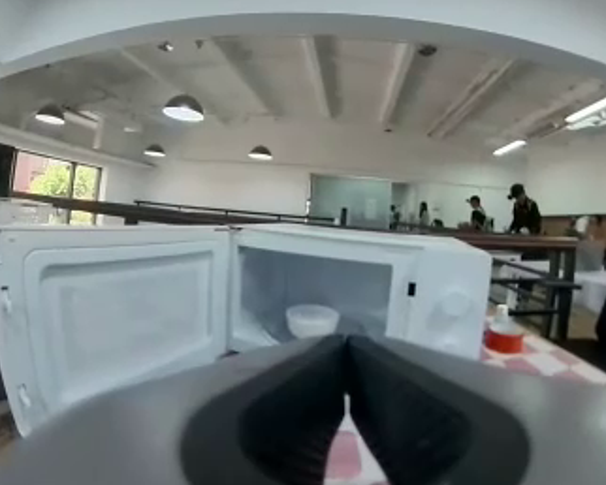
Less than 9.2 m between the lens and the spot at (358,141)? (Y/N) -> Y
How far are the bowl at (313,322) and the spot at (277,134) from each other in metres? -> Around 5.36 m
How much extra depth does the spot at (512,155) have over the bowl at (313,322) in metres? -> Around 4.23 m
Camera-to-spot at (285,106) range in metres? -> Around 5.18 m
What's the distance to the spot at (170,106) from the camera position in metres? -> Around 3.02 m
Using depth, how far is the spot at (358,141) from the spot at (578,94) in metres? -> Around 3.98 m
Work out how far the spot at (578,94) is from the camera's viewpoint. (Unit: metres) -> Around 2.79 m
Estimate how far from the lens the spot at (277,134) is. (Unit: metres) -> Around 5.34 m
